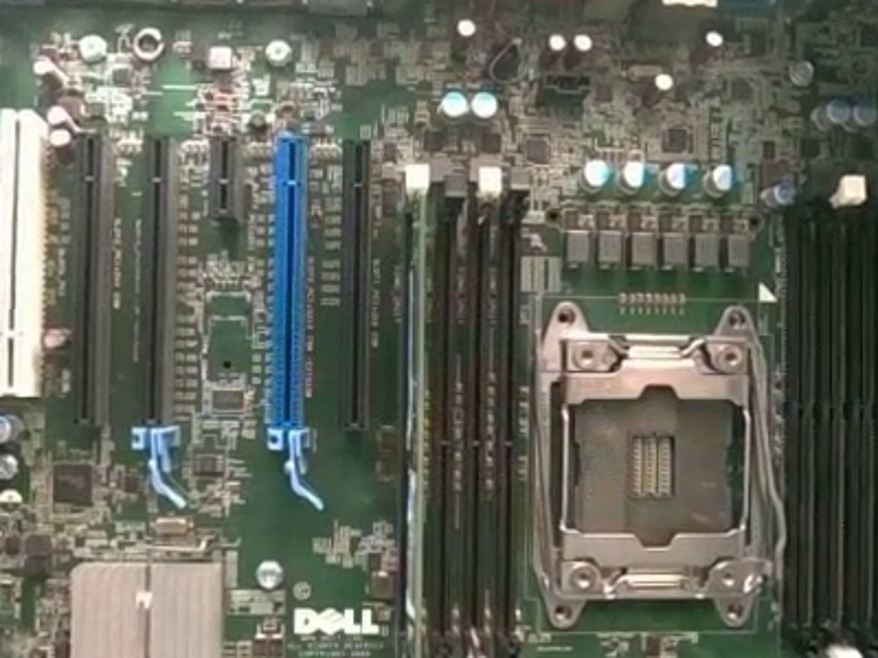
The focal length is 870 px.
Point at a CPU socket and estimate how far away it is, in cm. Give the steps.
Position in the image: (642, 417)
Opposite edges: (651, 336), (651, 599)
Size in the image = 599 - 336 = 263 px
True size ~ 8.5 cm
Distance = focal length * true size / size in the image = 870 * 8.5 / 263 = 28.1 cm
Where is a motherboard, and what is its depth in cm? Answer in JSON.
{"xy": [473, 330], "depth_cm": 27.7}
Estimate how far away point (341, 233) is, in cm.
27.4
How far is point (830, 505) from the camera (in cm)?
28.0
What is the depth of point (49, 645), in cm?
27.1
